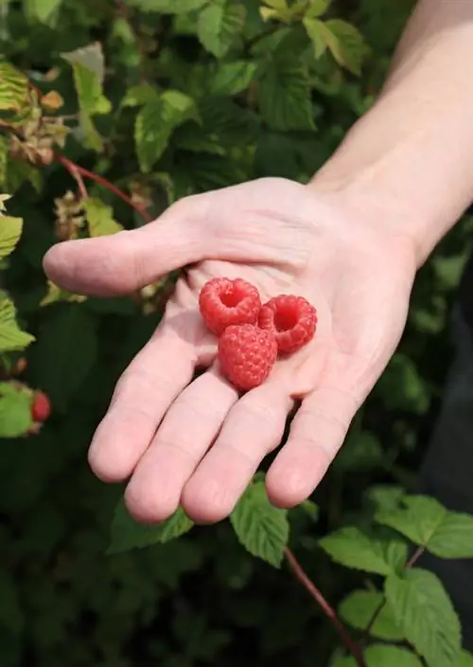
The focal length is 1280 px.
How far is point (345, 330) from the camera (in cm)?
48.5
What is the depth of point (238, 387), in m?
0.464
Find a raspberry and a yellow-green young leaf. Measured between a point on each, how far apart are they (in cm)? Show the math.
Raspberry: at (247, 355), depth ≈ 45.5 cm
Yellow-green young leaf: at (89, 89), depth ≈ 48.3 cm
Difference across the image ≈ 11.7 cm
Depth difference = 48.3 - 45.5 = 2.8 cm
Straight-line distance = sqrt(difference across the image^2 + depth difference^2) = sqrt(11.7^2 + 2.8^2) = 12.0 cm
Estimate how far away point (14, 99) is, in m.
0.445
